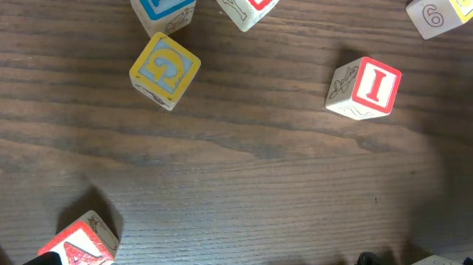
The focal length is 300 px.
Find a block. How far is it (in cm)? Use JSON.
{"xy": [165, 67], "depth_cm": 16.7}
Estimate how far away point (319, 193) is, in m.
0.218
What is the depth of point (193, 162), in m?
0.201
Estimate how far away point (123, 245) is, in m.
0.195
